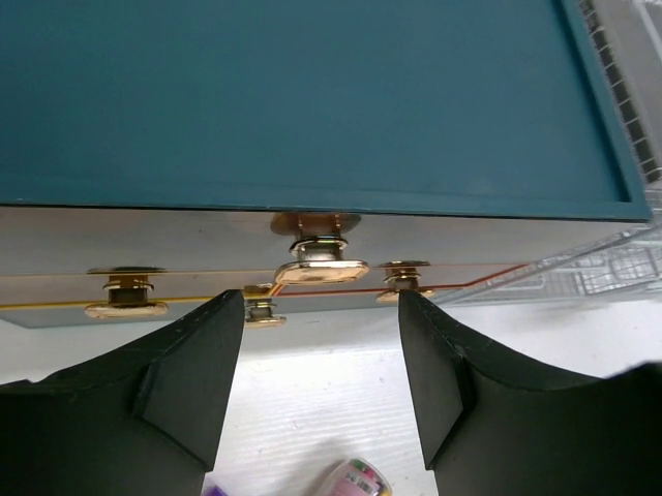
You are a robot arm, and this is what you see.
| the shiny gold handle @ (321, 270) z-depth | 165 mm |
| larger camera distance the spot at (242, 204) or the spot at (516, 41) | the spot at (516, 41) |
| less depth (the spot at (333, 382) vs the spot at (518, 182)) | the spot at (518, 182) |
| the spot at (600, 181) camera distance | 194 mm |
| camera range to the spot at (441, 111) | 175 mm |
